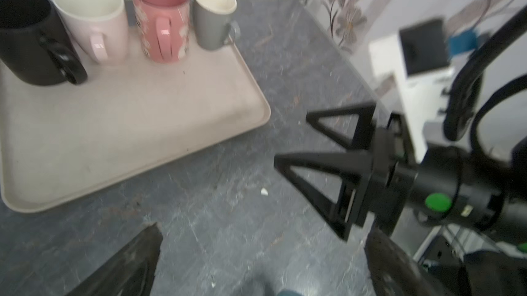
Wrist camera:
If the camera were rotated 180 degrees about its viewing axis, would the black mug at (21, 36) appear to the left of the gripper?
No.
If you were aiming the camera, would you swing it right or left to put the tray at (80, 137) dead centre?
Left.
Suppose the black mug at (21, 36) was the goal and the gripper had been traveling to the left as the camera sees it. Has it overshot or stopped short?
Stopped short.
